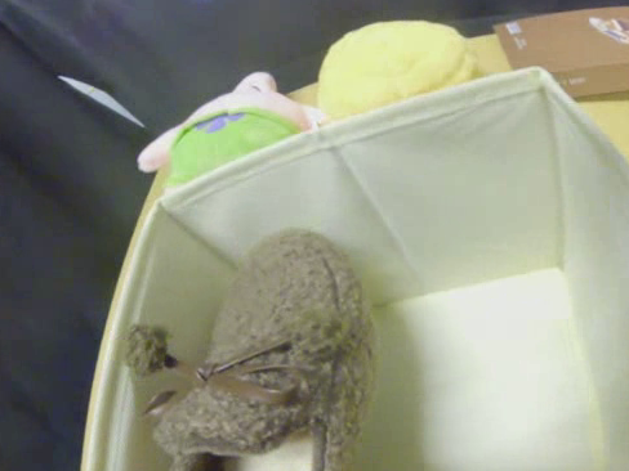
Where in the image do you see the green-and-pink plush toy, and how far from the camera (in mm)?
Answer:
[228, 131], 396 mm
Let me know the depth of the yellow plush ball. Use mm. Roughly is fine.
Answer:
Around 342 mm.
